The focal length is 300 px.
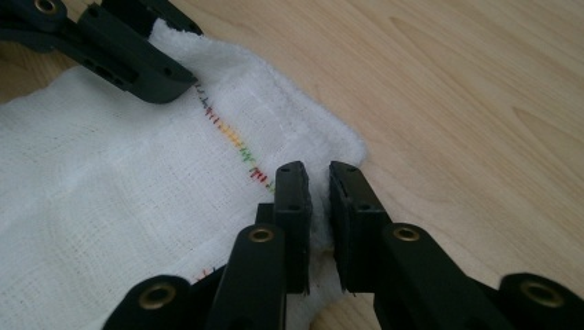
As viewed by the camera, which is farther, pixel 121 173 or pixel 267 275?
pixel 121 173

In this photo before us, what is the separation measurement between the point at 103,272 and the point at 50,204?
0.029 metres

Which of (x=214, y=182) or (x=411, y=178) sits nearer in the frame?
(x=214, y=182)

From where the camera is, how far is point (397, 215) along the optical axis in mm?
118

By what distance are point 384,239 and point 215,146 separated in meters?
0.062

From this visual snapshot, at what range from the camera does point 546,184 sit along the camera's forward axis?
0.408 feet

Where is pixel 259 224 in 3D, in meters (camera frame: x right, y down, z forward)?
(-0.007, 0.014, 0.069)

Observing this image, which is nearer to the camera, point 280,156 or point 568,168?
point 280,156

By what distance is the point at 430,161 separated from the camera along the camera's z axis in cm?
12.7

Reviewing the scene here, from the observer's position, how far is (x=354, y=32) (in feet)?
0.511

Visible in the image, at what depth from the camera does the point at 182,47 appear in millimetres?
101

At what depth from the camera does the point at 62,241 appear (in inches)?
3.44

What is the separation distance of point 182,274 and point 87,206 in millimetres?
37

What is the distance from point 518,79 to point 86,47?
0.612ft

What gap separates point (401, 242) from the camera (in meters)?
0.064

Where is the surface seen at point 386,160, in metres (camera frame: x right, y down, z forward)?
(0.040, -0.002, 0.127)

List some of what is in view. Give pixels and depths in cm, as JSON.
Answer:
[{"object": "cloth", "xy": [289, 129], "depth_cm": 10.5}]

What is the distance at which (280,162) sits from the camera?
0.326ft
